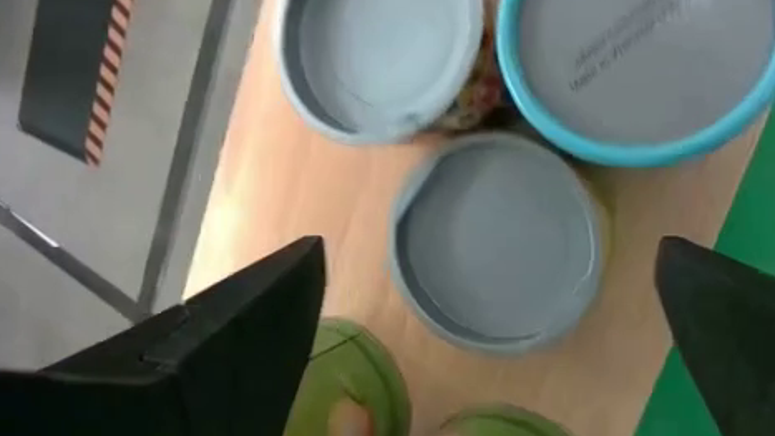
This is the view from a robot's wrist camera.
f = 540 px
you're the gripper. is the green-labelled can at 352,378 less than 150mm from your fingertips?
Yes
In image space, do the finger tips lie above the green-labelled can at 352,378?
Yes
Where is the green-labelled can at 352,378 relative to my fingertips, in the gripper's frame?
Left: 41mm, down: 74mm and forward: 49mm
